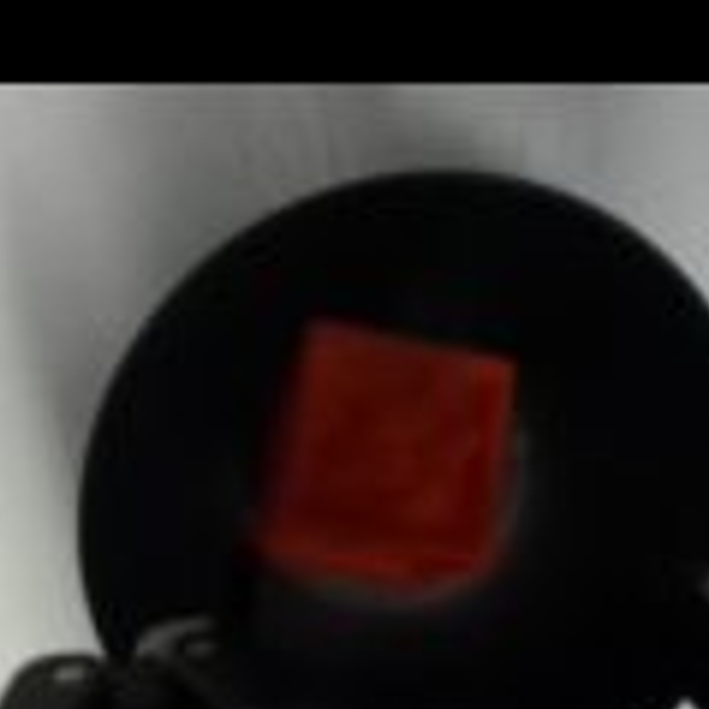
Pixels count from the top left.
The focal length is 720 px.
depth at the black bowl located at (x=199, y=420): 20 centimetres
depth at point (x=485, y=348): 23 centimetres
depth at point (x=2, y=497): 22 centimetres
depth at point (x=193, y=414): 20 centimetres
depth at point (x=425, y=122): 23 centimetres
depth at point (x=163, y=145): 22 centimetres
